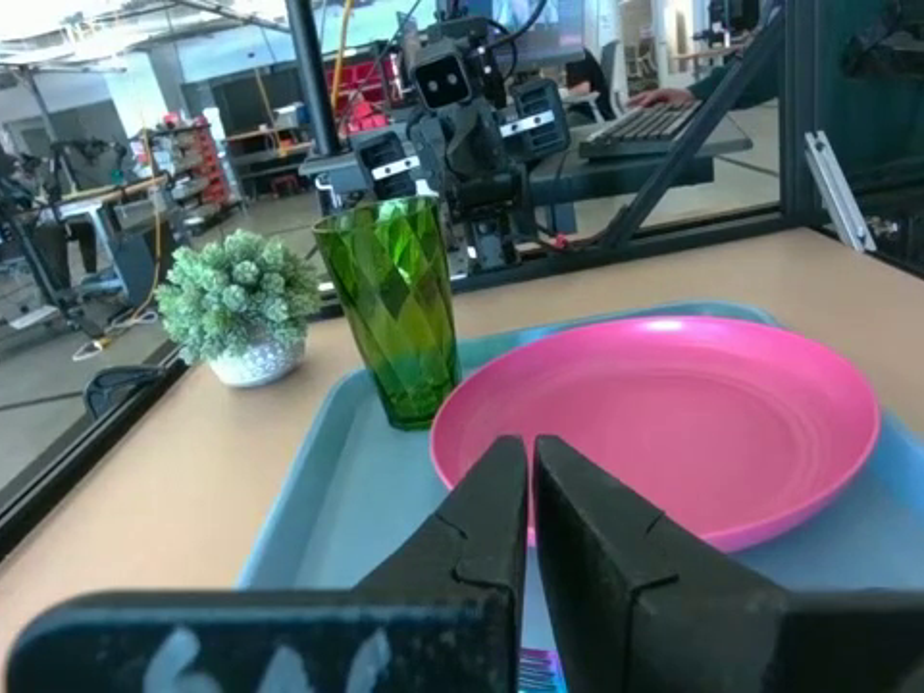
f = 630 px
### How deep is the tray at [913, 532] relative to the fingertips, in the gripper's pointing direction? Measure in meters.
I'd say 0.133 m.

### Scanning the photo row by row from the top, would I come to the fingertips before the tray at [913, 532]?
Yes.

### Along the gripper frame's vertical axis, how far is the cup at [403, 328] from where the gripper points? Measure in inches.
The gripper should go 3.1 in down.

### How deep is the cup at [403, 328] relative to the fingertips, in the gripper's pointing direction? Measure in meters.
I'd say 0.323 m.

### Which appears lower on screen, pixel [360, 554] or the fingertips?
Pixel [360, 554] is lower in the frame.

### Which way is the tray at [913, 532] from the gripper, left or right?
I'd say right.

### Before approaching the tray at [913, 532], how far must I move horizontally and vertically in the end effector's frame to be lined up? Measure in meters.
Move 0.184 m right and 0.112 m down.

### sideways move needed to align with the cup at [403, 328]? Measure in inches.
Best guess: 2.3 in left.

